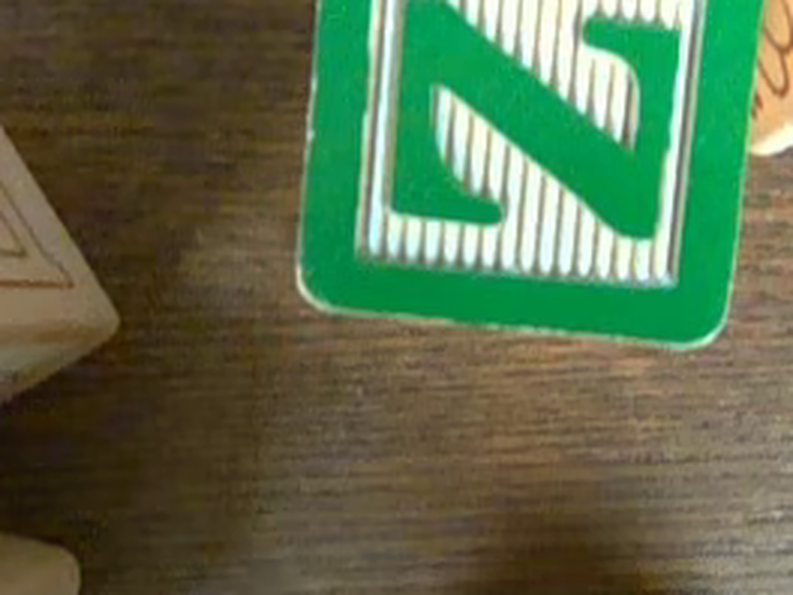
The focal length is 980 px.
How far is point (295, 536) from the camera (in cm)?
10.1
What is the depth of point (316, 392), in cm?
10.0
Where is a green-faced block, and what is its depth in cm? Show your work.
Pixel: (536, 10)
Edges: (316, 87), (747, 129)
Apparent size = sqrt((747 - 316)^2 + (129 - 87)^2) = 433 px
Real size: about 3.0 cm
Depth = focal length * real size / apparent size = 980 * 3.0 / 433 = 6.8 cm
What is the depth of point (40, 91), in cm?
9.5
